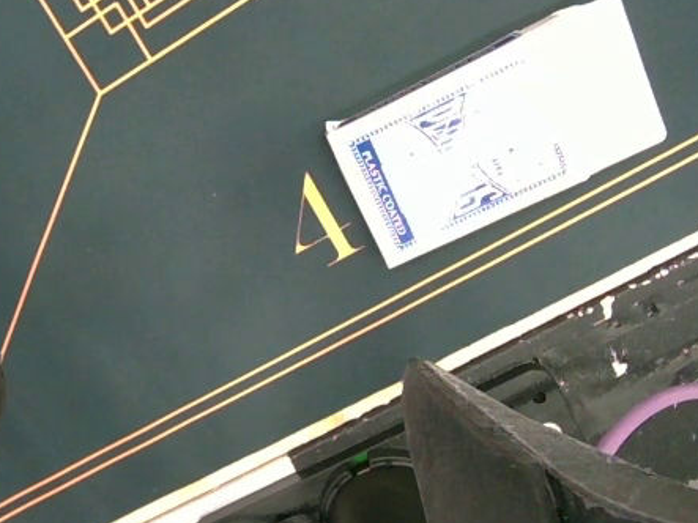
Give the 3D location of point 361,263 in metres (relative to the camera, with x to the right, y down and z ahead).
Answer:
(0.005, 0.001, 0.322)

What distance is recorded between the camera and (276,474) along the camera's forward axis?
350 millimetres

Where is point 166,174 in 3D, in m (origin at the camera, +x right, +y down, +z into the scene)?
(-0.084, -0.040, 0.301)

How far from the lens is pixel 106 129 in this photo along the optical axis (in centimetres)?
29.3

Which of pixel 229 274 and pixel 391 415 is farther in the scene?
pixel 391 415

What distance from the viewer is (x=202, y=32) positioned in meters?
0.286

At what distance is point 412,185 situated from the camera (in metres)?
0.294

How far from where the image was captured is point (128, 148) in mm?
296

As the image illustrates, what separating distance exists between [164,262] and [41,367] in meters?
0.086

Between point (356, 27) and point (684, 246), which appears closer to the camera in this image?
point (356, 27)

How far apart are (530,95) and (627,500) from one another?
0.761 ft

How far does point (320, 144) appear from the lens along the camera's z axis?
30.5 cm

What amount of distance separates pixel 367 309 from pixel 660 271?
13.5 cm

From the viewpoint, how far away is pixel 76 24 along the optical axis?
0.279 m

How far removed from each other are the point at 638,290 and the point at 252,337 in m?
0.181

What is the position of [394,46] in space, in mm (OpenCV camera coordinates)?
(18, -92, 296)

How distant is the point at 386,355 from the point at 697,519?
0.870 ft

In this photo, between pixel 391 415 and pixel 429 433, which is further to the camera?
pixel 391 415

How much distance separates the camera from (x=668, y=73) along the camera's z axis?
31.1 cm

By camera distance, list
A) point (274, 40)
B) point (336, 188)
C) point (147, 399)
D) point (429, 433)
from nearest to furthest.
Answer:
point (429, 433) < point (274, 40) < point (336, 188) < point (147, 399)

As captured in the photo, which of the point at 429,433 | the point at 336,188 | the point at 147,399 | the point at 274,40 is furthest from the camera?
the point at 147,399

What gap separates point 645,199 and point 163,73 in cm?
22.2

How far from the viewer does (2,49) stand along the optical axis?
279 millimetres
